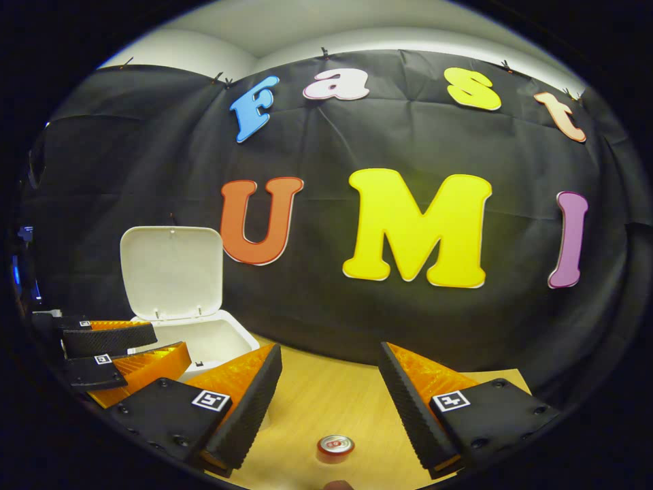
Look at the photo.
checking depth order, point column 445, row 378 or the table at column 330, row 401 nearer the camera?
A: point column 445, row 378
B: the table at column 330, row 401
A
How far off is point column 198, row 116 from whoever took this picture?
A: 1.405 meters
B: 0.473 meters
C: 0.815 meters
C
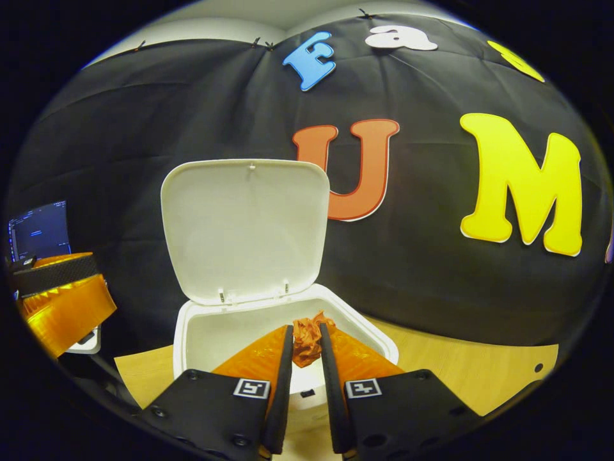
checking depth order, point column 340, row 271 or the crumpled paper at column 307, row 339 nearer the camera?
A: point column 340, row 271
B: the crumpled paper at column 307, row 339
B
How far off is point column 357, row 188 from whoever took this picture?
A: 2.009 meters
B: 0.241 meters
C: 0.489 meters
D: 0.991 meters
C
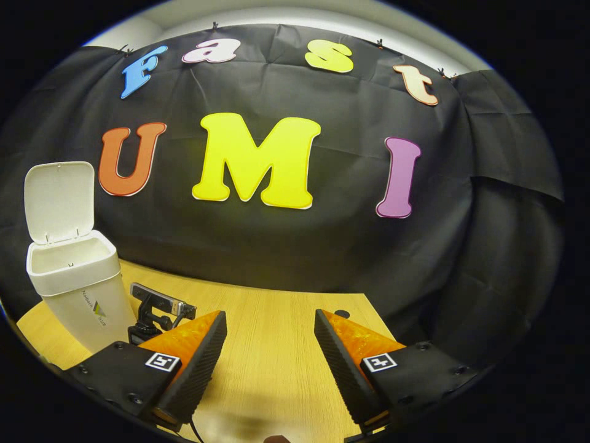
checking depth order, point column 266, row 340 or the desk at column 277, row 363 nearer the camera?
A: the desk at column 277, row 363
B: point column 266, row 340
A
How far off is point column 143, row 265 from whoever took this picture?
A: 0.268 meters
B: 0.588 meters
B
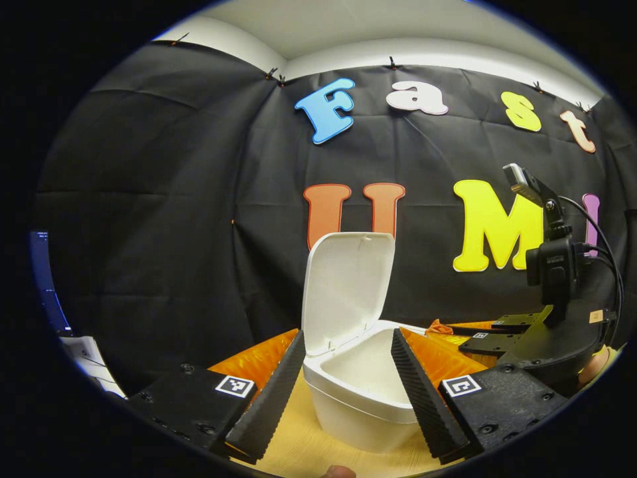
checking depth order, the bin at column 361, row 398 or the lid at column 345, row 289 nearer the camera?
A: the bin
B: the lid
A
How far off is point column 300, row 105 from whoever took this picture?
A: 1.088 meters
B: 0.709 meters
B
